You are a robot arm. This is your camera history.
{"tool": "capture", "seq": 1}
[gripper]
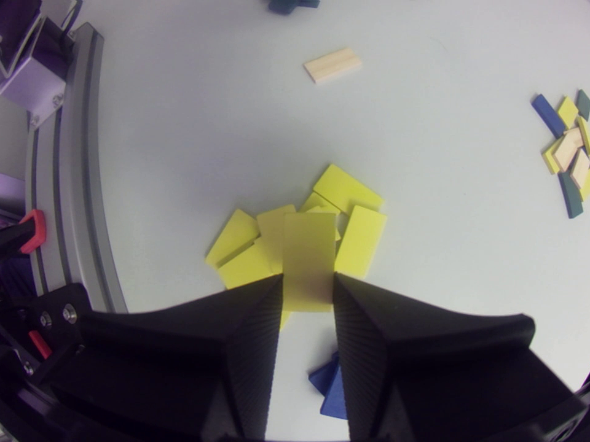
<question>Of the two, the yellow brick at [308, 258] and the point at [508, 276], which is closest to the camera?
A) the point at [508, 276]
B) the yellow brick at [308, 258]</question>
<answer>B</answer>
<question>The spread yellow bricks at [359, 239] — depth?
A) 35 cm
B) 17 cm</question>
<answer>B</answer>
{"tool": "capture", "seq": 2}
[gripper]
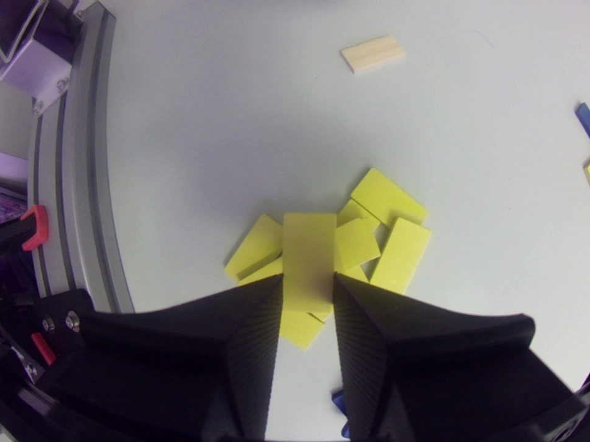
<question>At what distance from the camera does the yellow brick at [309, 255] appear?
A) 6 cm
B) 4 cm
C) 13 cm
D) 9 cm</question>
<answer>C</answer>
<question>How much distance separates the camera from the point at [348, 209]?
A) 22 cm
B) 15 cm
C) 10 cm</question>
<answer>B</answer>
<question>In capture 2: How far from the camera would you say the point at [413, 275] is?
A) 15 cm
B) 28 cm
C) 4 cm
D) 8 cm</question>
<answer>A</answer>
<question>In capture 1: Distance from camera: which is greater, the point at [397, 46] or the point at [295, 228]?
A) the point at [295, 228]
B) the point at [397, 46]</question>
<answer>B</answer>
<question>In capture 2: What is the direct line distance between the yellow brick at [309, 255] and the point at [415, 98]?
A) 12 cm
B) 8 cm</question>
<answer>A</answer>
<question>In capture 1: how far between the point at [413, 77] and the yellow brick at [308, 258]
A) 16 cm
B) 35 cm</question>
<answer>A</answer>
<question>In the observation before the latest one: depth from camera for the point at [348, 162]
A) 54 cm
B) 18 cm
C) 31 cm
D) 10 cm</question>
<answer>B</answer>
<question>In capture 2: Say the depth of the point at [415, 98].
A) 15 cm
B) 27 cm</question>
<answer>A</answer>
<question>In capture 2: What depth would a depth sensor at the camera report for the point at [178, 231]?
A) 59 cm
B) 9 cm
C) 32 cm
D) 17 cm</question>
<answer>D</answer>
